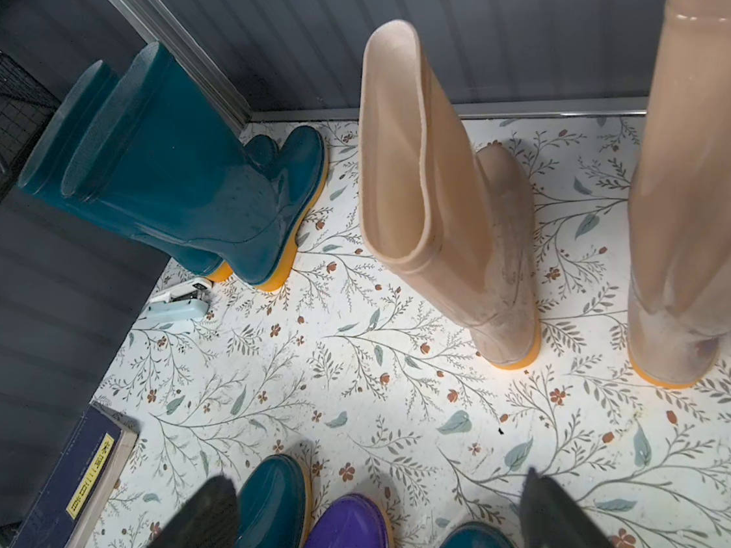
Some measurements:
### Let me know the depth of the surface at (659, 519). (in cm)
32.4 cm

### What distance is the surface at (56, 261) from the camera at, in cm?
66.5 cm

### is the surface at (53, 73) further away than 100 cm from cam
no

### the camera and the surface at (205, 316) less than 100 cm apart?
yes

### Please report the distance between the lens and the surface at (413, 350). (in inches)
18.7 in

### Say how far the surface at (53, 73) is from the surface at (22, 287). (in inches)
11.3 in

